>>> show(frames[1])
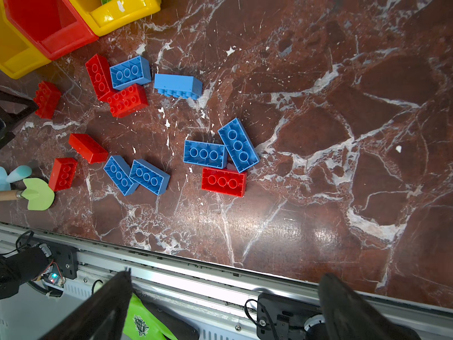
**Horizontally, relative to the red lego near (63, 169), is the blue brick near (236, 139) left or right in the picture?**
Right

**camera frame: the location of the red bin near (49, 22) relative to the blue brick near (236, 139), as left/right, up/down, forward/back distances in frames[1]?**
32.7 cm to the left; 20.8 cm up; 6.9 cm forward

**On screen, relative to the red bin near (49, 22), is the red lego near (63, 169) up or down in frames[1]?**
Down

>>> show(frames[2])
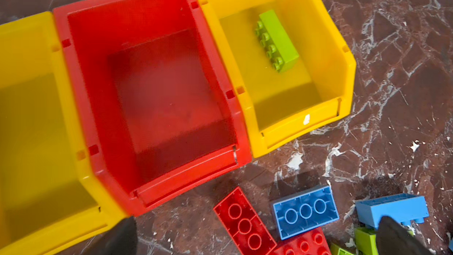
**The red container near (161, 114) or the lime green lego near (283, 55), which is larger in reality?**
The red container

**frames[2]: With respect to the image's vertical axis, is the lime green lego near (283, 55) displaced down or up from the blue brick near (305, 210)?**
Up

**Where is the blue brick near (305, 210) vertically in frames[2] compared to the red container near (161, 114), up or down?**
Down

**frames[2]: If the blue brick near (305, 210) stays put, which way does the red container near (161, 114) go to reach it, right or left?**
Right

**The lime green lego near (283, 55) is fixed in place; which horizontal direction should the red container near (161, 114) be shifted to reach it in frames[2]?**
Right

